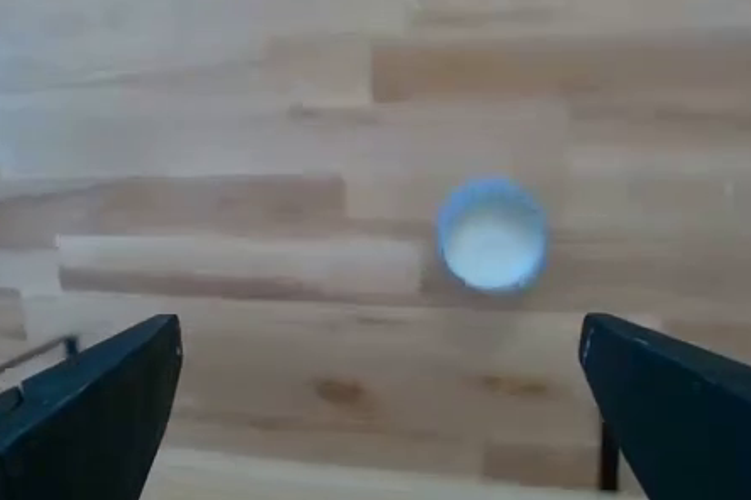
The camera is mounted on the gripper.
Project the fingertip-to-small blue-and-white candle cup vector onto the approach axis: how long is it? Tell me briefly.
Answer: 0.205 m from the fingertips.
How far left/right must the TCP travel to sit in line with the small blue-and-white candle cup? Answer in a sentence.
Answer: My estimate is 0.076 m to the right.
